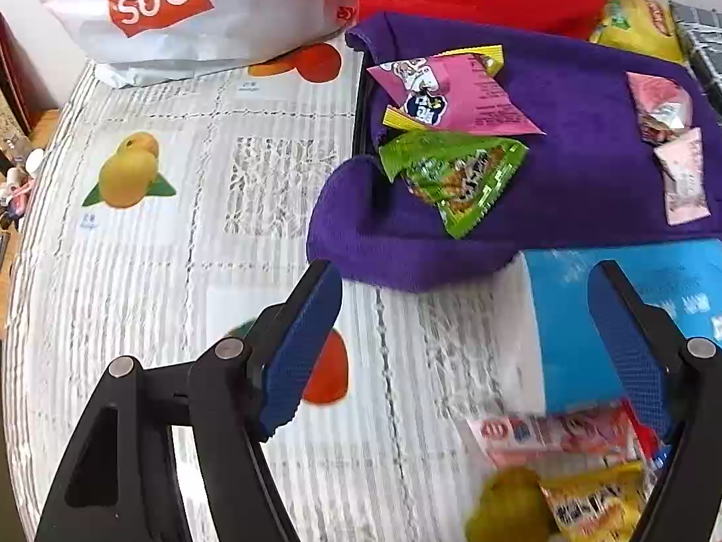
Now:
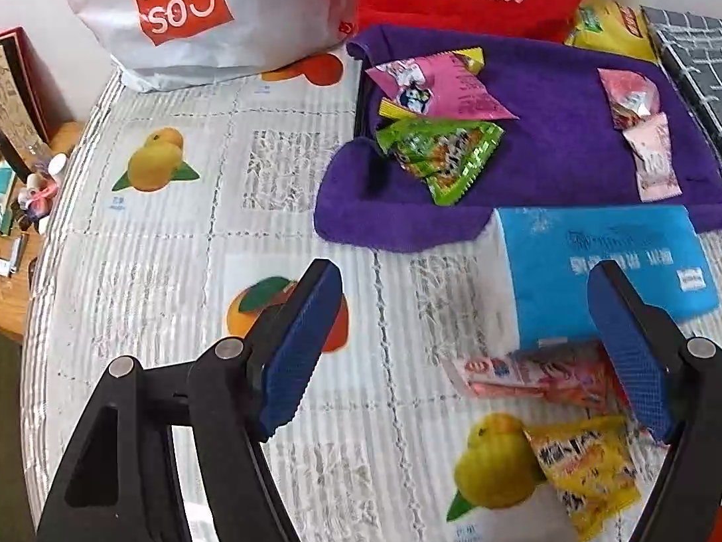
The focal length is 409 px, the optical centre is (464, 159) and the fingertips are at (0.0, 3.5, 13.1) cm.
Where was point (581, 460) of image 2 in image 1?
[599, 520]
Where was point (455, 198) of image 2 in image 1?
[470, 225]
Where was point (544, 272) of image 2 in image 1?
[576, 329]
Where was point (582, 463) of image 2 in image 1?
[601, 523]
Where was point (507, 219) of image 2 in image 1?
[534, 264]
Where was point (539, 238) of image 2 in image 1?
[572, 288]
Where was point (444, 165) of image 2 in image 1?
[460, 191]
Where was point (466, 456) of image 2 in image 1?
[477, 510]
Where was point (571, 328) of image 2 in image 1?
[601, 388]
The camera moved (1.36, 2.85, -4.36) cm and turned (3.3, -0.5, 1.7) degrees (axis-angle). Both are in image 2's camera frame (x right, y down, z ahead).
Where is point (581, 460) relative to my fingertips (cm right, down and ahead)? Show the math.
Same point in image 1: (599, 520)
Lens distortion: too large to triangulate
Estimated depth ≈ 17.5 cm
Right of the camera ≈ 6.5 cm
Down from the camera ≈ 16.7 cm
Offset = (right, down, depth) - fingertips = (6.5, 16.7, 17.5) - (0.0, 3.5, 13.1) = (6.5, 13.2, 4.4) cm
Is that point where the fingertips would close? no
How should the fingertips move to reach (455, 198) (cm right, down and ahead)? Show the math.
Same point in image 1: (470, 225)
Lens distortion: small
Corrected for the turn = (470, 225) rotated by (-3.3, 0.5, -1.7) degrees = (476, 249)
Disparity in y = 249 - 198 = 51 px
Pixels from centre = 249 - 159 = 90 px
Depth = (focal length * move down - pixels from centre * move ahead) / disparity = (409 * 2.85 - 90 * (-4.36)) / 51 = (1165.65 - (-392.4)) / 51 = 1558.05 / 51 = 30.6 cm
Right of the camera = (x - centre x) * depth / focal length = (455 - 464) * 30.6 / 409 = -0.7 cm
Down from the camera = (y - centre y) * depth / focal length = (198 - 159) * 30.6 / 409 = 2.9 cm
Offset = (right, down, depth) - fingertips = (-0.7, 2.9, 30.6) - (0.0, 3.5, 13.1) = (-0.7, -0.6, 17.5) cm
Is that point where the fingertips would close? no
